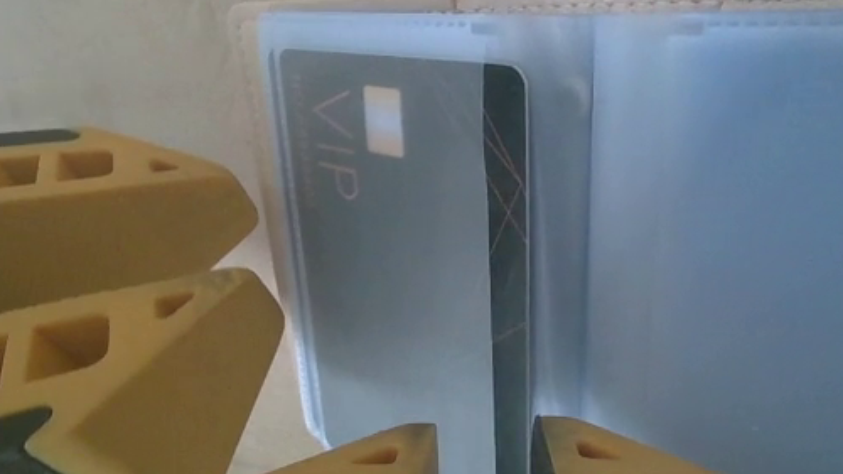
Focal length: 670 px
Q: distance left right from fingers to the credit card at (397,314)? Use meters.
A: left: 0.017
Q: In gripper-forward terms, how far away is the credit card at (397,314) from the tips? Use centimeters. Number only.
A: 2.8
